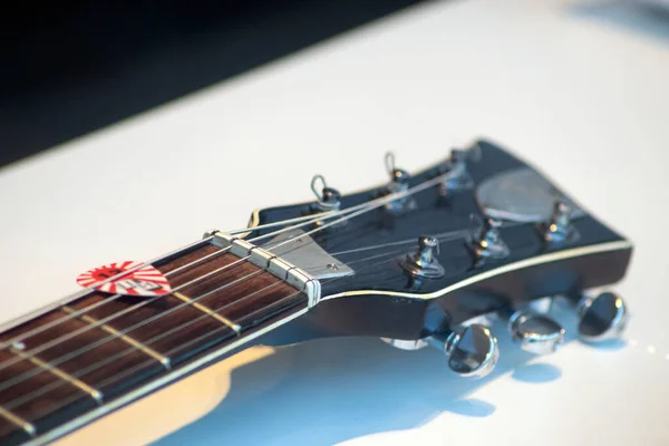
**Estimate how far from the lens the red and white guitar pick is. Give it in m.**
around 0.447 meters

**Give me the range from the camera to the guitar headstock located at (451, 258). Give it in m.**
around 0.499 meters

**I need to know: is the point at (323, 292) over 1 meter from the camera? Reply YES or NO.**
NO

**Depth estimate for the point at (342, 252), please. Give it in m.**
around 0.486 meters

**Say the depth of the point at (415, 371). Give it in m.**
around 0.499 meters

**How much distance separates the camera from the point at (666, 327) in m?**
around 0.535 meters

